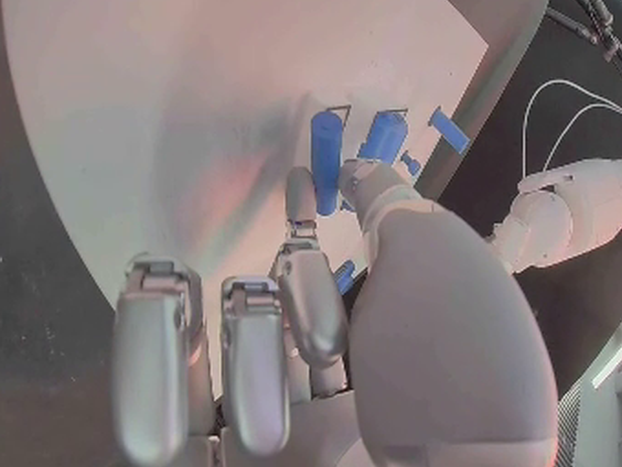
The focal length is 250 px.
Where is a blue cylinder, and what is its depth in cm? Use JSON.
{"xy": [388, 130], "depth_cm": 13.4}
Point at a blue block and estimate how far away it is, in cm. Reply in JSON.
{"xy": [456, 136], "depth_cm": 22.1}
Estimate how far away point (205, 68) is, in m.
0.066
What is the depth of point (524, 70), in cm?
51.5
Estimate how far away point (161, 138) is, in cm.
6.8
